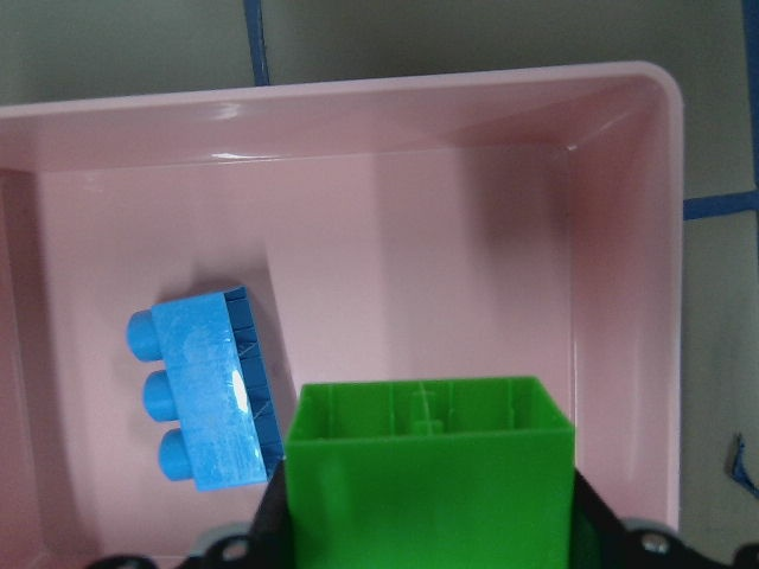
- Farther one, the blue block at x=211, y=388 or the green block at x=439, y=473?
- I think the blue block.
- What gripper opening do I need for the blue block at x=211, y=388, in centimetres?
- Something like 5.9 centimetres.
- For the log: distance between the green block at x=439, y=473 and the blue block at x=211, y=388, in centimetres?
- roughly 16.9 centimetres
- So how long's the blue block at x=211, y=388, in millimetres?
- About 92 millimetres, I think.
